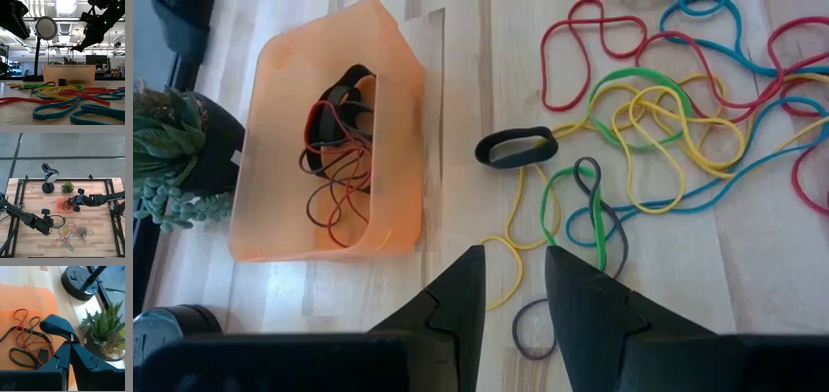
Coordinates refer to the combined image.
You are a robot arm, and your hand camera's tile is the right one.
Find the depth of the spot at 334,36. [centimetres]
28.3 cm.
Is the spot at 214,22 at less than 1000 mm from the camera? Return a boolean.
True
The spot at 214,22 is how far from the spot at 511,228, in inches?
19.9 in.
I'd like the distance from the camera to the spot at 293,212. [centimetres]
29.4 cm.
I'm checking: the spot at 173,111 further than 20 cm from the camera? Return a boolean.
True
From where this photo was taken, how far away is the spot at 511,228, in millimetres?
242 mm.
